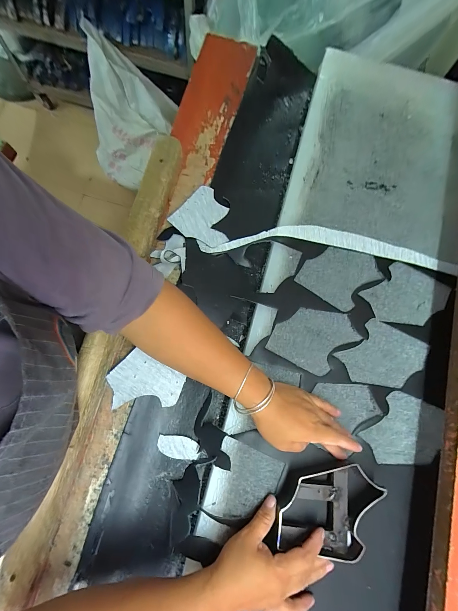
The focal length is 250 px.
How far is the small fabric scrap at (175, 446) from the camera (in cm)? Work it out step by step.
Edges: (157, 445), (199, 449)
Real span ≈ 6.7 cm
Apparent span = sqrt((199 - 157)^2 + (449 - 445)^2) = 42 px
Distance = focal length * real span / apparent span = 250 * 6.7 / 42 = 39.9 cm
